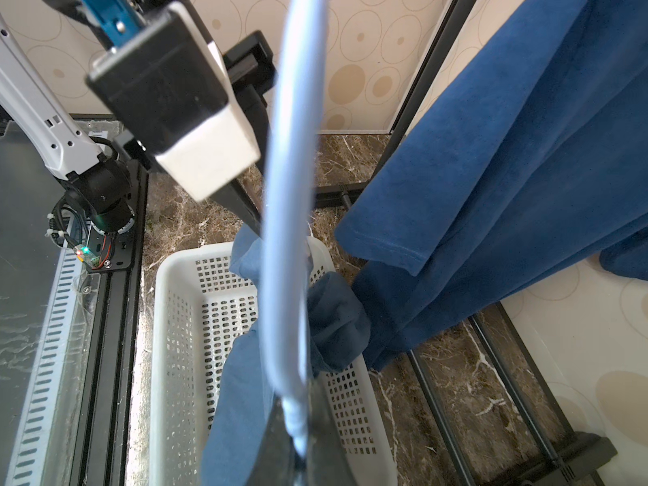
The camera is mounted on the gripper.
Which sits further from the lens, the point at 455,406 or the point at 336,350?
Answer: The point at 455,406 is more distant.
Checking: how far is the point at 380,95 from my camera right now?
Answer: The camera is 812 mm from the point at 380,95.
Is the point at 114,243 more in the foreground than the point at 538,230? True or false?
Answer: false
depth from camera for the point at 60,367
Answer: The depth is 366 mm.
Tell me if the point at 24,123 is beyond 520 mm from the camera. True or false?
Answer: false
